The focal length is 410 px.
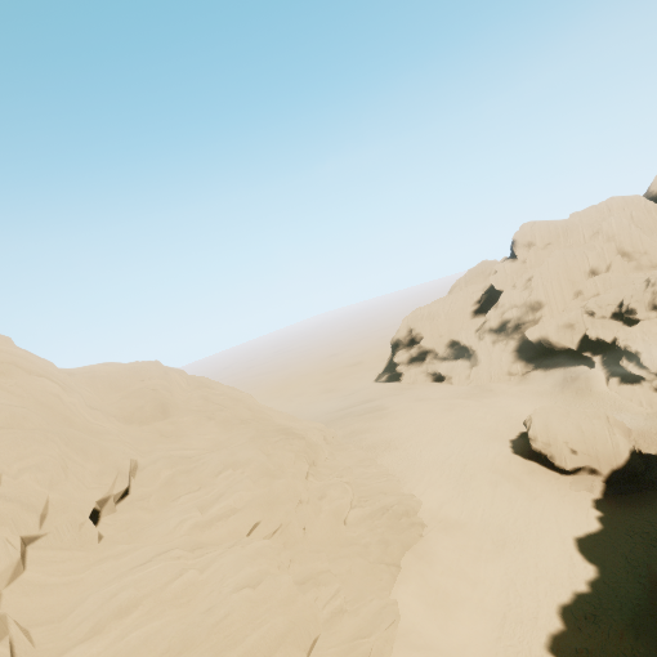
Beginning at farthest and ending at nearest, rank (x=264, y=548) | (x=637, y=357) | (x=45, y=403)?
(x=637, y=357), (x=45, y=403), (x=264, y=548)

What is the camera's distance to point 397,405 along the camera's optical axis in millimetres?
65661

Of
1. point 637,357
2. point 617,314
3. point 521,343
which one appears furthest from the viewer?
point 521,343

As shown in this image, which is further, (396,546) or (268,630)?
(396,546)

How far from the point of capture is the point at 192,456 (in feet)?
77.6

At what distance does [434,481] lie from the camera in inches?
1532

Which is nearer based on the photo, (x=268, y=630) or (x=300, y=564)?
(x=268, y=630)

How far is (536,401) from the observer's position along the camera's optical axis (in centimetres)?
5923

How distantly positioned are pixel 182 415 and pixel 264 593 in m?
16.9

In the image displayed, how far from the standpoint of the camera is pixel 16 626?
1082 cm

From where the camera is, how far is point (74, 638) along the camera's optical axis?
11502 millimetres

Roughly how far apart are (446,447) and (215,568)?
35.1m

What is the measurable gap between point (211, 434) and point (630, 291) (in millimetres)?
63293

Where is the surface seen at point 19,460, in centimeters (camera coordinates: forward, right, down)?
(1532, -1116, 484)

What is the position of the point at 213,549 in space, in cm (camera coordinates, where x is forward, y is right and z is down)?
(1655, -459, 892)

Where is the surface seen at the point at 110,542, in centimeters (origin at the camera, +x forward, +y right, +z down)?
(1625, -848, 842)

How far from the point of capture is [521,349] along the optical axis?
75733 millimetres

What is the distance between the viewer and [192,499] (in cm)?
2002

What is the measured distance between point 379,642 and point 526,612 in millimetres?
12067

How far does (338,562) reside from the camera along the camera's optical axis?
22993 mm

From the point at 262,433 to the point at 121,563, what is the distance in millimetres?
14019

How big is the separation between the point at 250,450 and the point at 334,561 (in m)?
7.87

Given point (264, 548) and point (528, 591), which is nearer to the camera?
point (264, 548)
